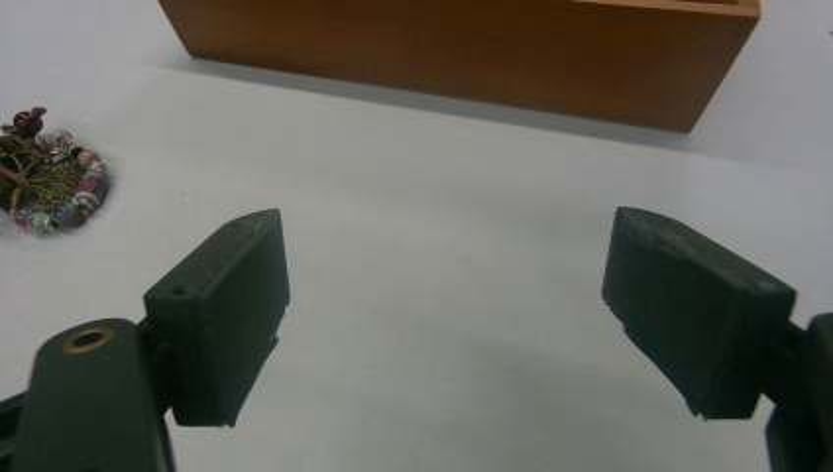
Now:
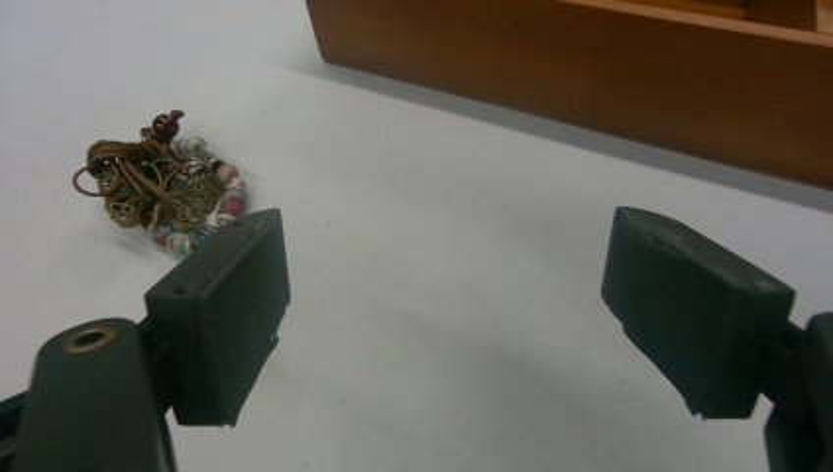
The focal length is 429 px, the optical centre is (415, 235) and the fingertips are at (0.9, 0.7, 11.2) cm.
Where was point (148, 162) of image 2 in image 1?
[8, 153]
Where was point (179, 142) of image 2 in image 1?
[45, 136]
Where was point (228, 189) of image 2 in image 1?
[87, 171]
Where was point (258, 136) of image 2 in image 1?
[124, 126]
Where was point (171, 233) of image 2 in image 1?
[31, 213]
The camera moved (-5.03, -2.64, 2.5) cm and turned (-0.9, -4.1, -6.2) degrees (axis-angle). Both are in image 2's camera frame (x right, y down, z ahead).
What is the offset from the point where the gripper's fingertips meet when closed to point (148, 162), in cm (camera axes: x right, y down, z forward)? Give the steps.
Same point in image 1: (8, 153)
Lens distortion: small
Corrected for the turn = (8, 153) rotated by (0.9, 4.1, 6.2) degrees = (72, 112)
Shift in x = 72 - 148 = -76 px
Pixels from centre = 72 - 415 = -343 px
Depth = (focal length * move right - pixels from centre * move ahead) / shift = (429 * (-5.03) - (-343) * 2.5) / (-76) = (-2157.87 - (-857.5)) / (-76) = -1300.37 / (-76) = 17.1 cm
Right of the camera ≈ -10.8 cm
Down from the camera ≈ -3.0 cm
Offset = (right, down, depth) - fingertips = (-10.8, -3.0, 17.1) - (0.9, 0.7, 11.2) = (-11.7, -3.7, 5.9) cm
Is that point where the fingertips would close? no
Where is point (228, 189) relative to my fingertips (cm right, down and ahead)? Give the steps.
Same point in image 1: (87, 171)
Lens distortion: small
Corrected for the turn = (87, 171) rotated by (0.9, 4.1, 6.2) degrees = (141, 136)
Shift in x = 141 - 228 = -87 px
Pixels from centre = 141 - 415 = -274 px
Depth = (focal length * move right - pixels from centre * move ahead) / shift = (429 * (-5.03) - (-274) * 2.5) / (-87) = (-2157.87 - (-685)) / (-87) = -1472.87 / (-87) = 16.9 cm
Right of the camera = (x - centre x) * depth / focal length = (228 - 415) * 16.9 / 429 = -7.4 cm
Down from the camera = (y - centre y) * depth / focal length = (189 - 235) * 16.9 / 429 = -1.8 cm
Offset = (right, down, depth) - fingertips = (-7.4, -1.8, 16.9) - (0.9, 0.7, 11.2) = (-8.3, -2.5, 5.7) cm
Is that point where the fingertips would close? no
